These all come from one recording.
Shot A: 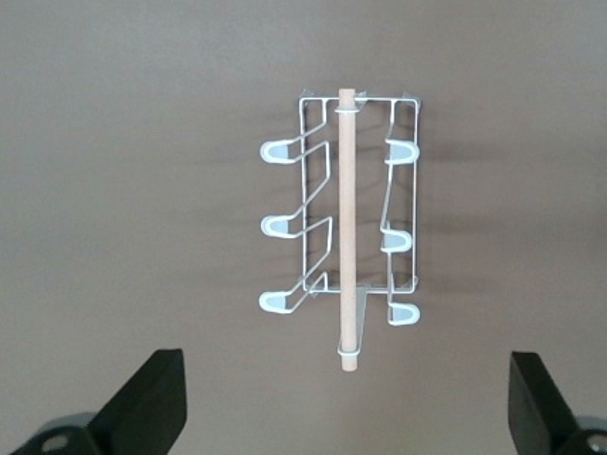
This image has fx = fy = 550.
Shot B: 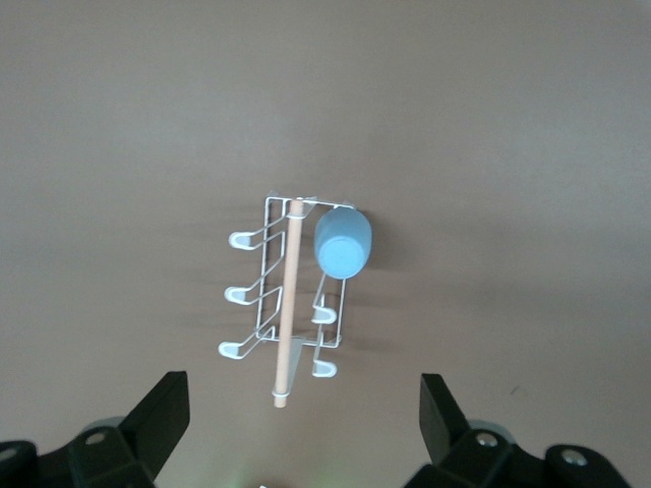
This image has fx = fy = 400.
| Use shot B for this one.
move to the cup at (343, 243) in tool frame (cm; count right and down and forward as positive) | [+3, -4, +28] |
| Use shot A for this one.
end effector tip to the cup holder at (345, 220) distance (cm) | 30 |
